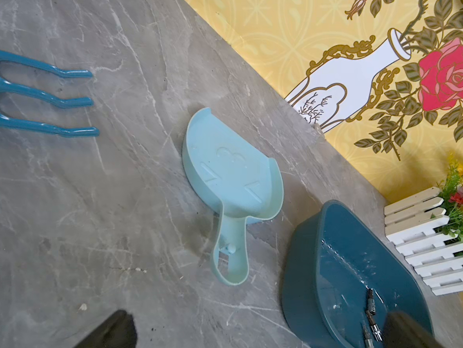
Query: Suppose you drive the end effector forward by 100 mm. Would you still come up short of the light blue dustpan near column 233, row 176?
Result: Yep
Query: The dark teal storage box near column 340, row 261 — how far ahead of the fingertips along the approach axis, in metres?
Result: 0.245 m
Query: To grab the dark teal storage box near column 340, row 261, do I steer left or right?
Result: Right
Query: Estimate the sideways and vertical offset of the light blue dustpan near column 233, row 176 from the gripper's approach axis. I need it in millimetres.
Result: Left: 27 mm, then down: 61 mm
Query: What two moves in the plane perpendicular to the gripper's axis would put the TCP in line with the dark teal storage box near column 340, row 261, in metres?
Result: Right: 0.132 m, then down: 0.204 m
